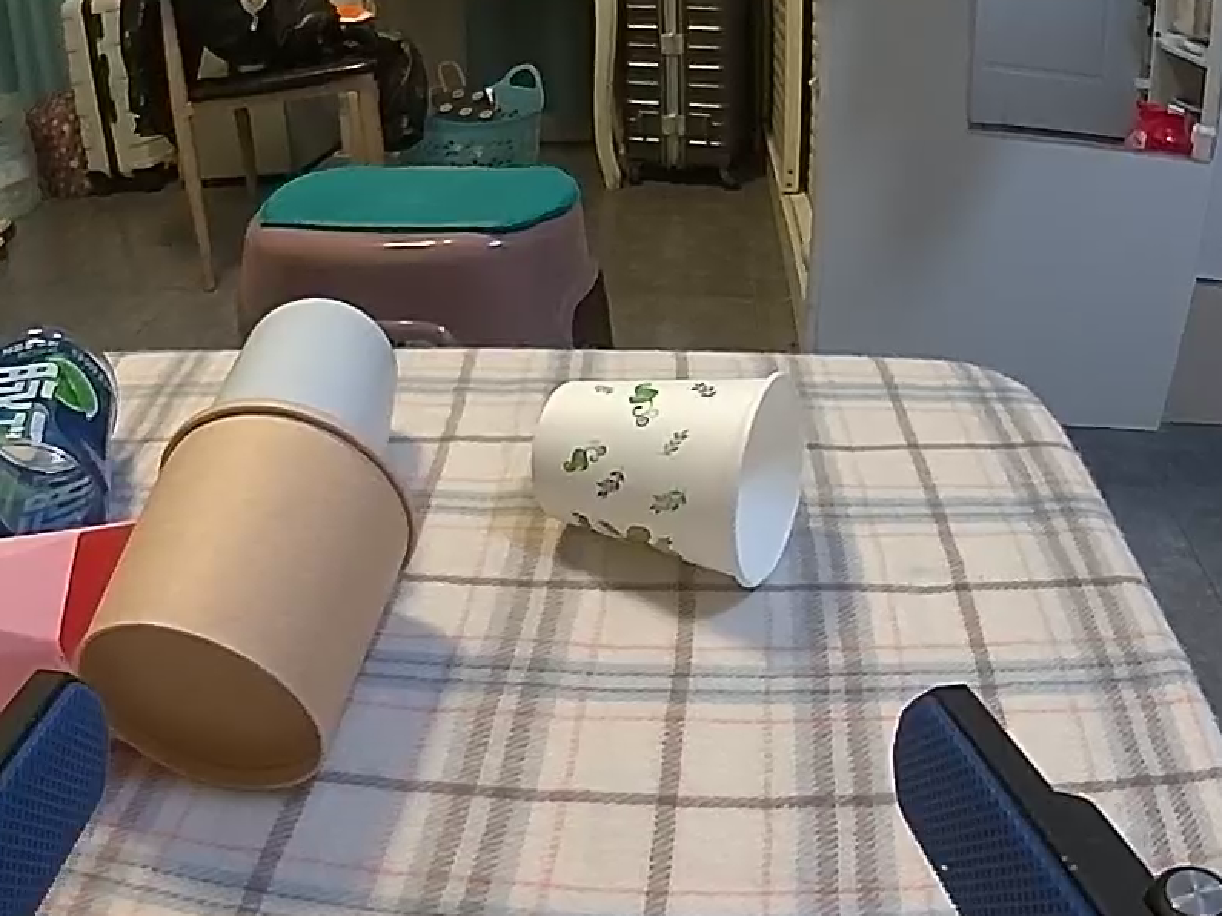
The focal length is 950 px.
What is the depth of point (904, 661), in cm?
28.1
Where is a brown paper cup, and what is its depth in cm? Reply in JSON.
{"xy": [245, 601], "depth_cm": 23.2}
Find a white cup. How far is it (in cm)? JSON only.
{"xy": [689, 469], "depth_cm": 29.8}
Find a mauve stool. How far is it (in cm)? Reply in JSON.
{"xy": [458, 255], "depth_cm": 79.9}
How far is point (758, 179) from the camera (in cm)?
241.8
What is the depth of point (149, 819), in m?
0.25
